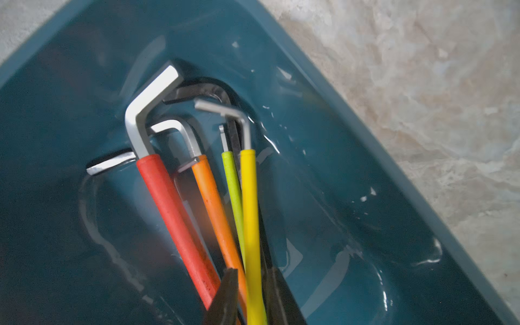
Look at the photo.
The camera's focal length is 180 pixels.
Operator: Which horizontal and vertical shift centers the end effector on the yellow hex key located at (249, 211), in centimeters?
Robot: left by 0.3 cm, then up by 2.3 cm
Operator: What is the depth gap between the gripper fingertips and the yellow hex key located at (249, 211), along the approach direction only, in centimeters?
Robot: around 1.9 cm
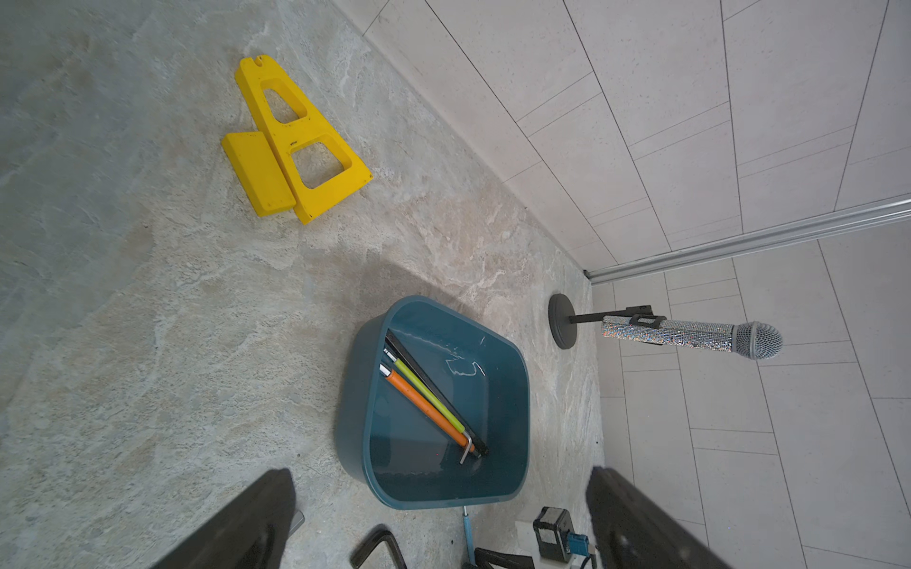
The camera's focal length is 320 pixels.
Operator: What is the depth gap between the gripper fingertips and the dark key located at (407, 356), along the approach direction only, in centimeters?
Robot: around 21.4 cm
